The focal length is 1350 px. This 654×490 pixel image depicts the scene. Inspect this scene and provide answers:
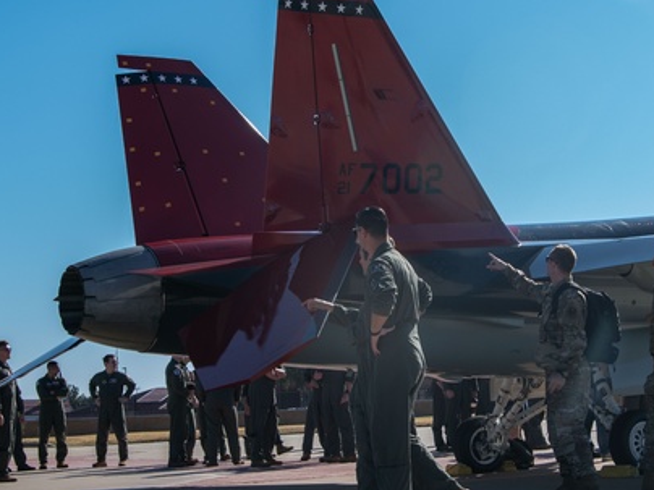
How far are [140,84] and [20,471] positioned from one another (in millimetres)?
7448

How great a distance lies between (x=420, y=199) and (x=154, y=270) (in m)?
2.34

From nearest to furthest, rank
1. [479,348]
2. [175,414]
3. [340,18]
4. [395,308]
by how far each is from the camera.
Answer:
[395,308] → [340,18] → [479,348] → [175,414]

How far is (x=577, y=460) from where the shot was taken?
8942 mm

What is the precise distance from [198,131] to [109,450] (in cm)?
1463

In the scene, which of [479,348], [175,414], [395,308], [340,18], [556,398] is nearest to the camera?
[395,308]

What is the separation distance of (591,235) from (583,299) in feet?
14.9

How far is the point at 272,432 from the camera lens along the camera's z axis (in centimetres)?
1890

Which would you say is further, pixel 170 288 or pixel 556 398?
pixel 170 288

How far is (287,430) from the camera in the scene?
116ft

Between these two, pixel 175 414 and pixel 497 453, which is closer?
pixel 497 453

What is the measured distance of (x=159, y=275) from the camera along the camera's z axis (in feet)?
38.0

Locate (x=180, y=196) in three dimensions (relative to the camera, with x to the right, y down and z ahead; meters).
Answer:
(-1.46, -0.49, 13.69)

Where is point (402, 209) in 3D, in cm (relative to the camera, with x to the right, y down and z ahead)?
(65, -30, 1152)

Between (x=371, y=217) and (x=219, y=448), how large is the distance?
13.0m

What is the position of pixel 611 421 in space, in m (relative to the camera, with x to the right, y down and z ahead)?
(2.63, 1.64, 12.34)

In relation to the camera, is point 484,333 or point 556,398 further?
point 484,333

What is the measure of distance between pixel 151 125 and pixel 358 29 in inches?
145

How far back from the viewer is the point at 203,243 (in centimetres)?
1223

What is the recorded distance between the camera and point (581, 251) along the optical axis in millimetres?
12872

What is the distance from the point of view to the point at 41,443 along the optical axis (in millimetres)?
20251

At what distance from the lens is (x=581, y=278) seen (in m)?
13.1

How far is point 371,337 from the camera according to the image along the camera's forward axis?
7.41 m
